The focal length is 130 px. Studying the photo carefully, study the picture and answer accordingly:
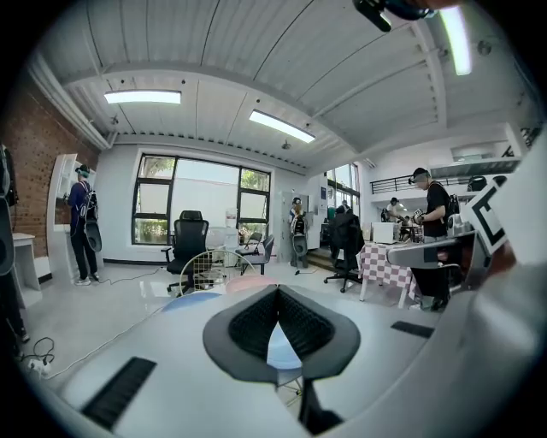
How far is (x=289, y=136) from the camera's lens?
8.216 feet

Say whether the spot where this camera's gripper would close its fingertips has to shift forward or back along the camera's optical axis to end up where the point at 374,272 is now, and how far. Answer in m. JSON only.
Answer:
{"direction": "forward", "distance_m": 1.120}

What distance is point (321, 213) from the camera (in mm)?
4351

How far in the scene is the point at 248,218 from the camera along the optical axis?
11.390 ft

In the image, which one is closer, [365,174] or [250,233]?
[250,233]

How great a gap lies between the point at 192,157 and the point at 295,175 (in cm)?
293.1

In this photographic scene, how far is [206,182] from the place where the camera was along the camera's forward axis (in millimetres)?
2950

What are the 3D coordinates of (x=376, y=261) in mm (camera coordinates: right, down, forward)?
(1161, 466, 1234)

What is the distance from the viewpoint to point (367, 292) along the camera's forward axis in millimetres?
1530

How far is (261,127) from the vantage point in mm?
2240

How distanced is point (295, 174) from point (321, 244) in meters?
2.402

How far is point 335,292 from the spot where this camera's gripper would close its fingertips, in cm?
200.8

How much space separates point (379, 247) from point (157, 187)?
4.256 m

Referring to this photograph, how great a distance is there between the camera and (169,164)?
2470 mm

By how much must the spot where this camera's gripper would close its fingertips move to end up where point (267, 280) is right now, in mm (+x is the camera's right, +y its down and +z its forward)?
(-47, 244, 504)

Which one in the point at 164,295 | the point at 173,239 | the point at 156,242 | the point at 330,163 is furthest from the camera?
the point at 330,163

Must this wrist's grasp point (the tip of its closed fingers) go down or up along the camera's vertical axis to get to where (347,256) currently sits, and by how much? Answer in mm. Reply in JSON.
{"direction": "down", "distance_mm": 451}

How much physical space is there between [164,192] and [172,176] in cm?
40.8

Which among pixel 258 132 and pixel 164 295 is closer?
pixel 164 295

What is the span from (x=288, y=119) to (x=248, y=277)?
8.464 ft

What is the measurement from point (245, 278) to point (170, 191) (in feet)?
10.312

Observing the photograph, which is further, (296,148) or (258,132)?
(296,148)

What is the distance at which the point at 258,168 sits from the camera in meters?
3.524

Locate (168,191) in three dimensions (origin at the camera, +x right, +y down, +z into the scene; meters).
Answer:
(-2.499, -0.698, 2.480)

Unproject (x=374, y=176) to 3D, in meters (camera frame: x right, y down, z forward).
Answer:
(5.238, -2.349, 5.663)

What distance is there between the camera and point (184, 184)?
2686 millimetres

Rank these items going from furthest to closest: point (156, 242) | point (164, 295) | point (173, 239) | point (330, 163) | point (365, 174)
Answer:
point (365, 174)
point (330, 163)
point (156, 242)
point (173, 239)
point (164, 295)
